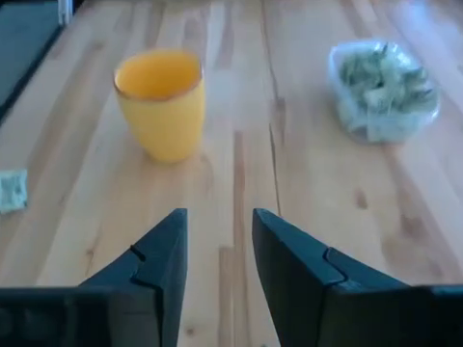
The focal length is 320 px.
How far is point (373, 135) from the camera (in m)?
0.346
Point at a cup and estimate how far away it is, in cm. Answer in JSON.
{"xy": [162, 101], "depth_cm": 28.2}
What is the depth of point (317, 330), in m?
0.064
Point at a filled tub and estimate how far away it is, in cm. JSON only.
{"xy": [382, 89], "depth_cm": 33.4}
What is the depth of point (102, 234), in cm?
31.0
